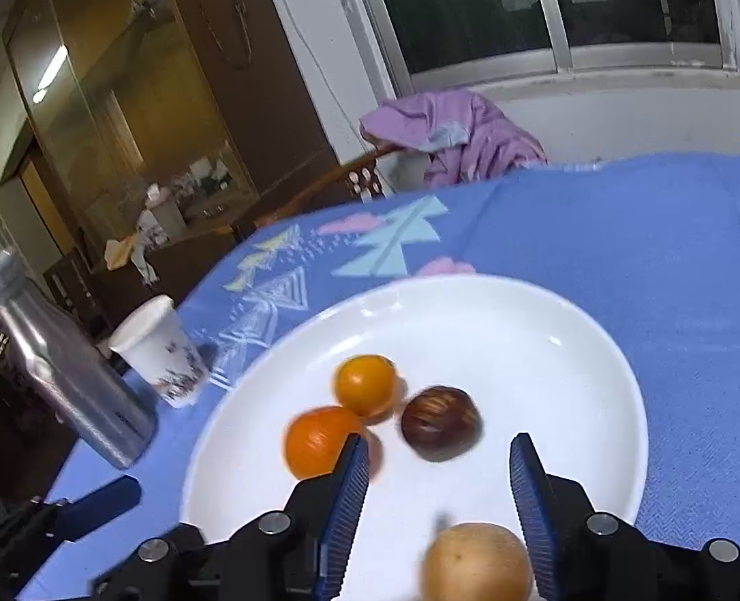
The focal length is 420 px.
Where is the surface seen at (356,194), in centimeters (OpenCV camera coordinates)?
(-4.1, -28.7, 111.9)

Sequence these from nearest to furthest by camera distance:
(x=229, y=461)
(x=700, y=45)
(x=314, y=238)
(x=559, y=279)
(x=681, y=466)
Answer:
(x=681, y=466) → (x=229, y=461) → (x=559, y=279) → (x=314, y=238) → (x=700, y=45)

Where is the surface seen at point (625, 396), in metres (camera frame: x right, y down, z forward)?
(0.113, 0.042, 0.158)

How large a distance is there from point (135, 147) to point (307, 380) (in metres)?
1.775

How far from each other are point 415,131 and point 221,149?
77.8cm

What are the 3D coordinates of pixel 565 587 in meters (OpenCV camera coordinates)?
(0.031, 0.047, 0.052)

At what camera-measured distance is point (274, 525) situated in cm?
7.6

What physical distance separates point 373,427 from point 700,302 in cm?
23.1

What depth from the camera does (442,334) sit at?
27.2 cm

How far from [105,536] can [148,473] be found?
0.073 m

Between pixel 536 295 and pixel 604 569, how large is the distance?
0.649 feet

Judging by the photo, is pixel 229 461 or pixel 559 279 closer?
pixel 229 461

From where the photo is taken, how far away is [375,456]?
8.89 inches

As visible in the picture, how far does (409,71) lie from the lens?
1.291 m

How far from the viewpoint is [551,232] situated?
1.101ft

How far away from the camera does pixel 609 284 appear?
10.33 inches

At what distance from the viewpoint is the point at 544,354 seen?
0.218m

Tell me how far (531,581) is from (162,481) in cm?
28.8

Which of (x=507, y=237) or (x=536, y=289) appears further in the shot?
(x=507, y=237)

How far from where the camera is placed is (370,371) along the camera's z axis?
23.2 centimetres

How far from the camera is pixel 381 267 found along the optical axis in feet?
1.297

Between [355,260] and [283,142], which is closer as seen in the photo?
[355,260]

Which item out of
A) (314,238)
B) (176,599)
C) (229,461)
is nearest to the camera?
(176,599)
